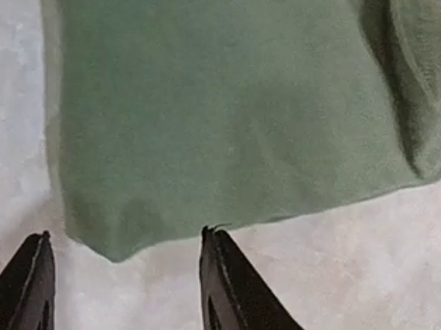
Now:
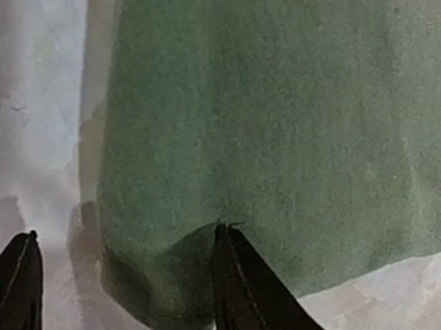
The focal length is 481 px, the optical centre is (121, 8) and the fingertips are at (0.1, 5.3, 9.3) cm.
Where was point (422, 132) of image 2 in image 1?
[270, 125]
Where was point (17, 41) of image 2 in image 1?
[2, 79]
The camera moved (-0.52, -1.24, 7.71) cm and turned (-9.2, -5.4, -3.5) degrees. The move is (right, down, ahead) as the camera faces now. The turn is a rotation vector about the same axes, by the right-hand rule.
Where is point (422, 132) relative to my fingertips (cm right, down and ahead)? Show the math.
Same point in image 1: (270, 125)
Lens distortion: too large to triangulate
Estimated depth ≈ 12.2 cm
Right of the camera ≈ 9.1 cm
Down from the camera ≈ 3.8 cm
Offset = (right, down, depth) - fingertips = (9.1, 3.8, 12.2) - (0.1, 5.3, 9.3) = (9.0, -1.5, 2.9) cm
Would the fingertips close on that exact spot? no
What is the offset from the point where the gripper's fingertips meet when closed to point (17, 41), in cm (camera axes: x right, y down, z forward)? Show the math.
Same point in image 1: (2, 79)
Lens distortion: small
Without the rotation = (2, 79) rotated by (9.2, 5.4, 3.5) degrees = (48, -5)
Shift in y = -5 - 41 = -46 px
Pixels from centre = -5 - 8 = -13 px
Depth = (focal length · move down - pixels from centre · move ahead) / shift = (481 · (-1.24) - (-13) · 7.71) / (-46) = (-596.44 - (-100.23)) / (-46) = -496.21 / (-46) = 10.8 cm
Right of the camera = (x - centre x) · depth / focal length = (17 - 121) · 10.8 / 481 = -2.3 cm
Down from the camera = (y - centre y) · depth / focal length = (41 - 8) · 10.8 / 481 = 0.7 cm
Offset = (right, down, depth) - fingertips = (-2.3, 0.7, 10.8) - (0.1, 5.3, 9.3) = (-2.4, -4.6, 1.5) cm
Would the fingertips close on that exact spot? no
